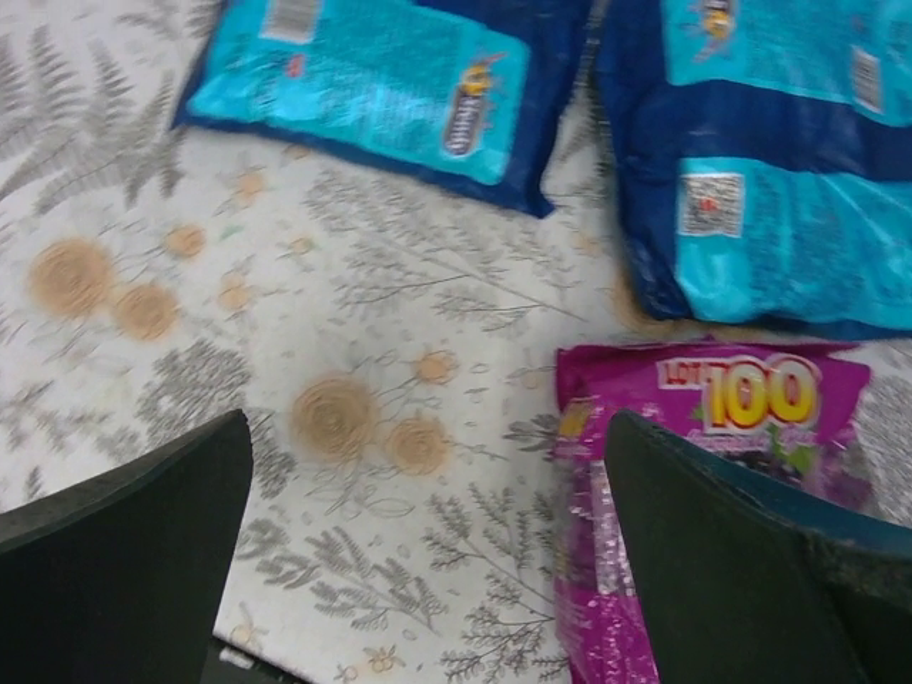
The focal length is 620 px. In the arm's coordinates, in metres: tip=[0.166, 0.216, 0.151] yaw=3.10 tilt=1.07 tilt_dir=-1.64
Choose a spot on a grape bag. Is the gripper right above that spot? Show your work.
Grape bag: pixel (418, 86)
Where the gripper would land: (419, 448)
Offset right in the image ≈ -0.001 m
Offset up in the image ≈ 0.164 m
Image right, in the arm's axes = (cos(yaw), sin(yaw)) = (cos(3.10), sin(3.10)) = (-0.999, 0.042)
Image up, in the arm's axes = (-sin(yaw), cos(yaw)) = (-0.042, -0.999)
Move = offset right × image right + offset up × image up = -0.001 × (-0.999, 0.042) + 0.164 × (-0.042, -0.999) = (-0.006, -0.164) m
New position = tip + move = (0.166, 0.216) + (-0.006, -0.164) = (0.160, 0.052) m
Length of the move = √((-0.006)² + (-0.164)²) = 0.164 m
Lined up (within 0.02 m)? 0.164 ≥ 0.02, so no
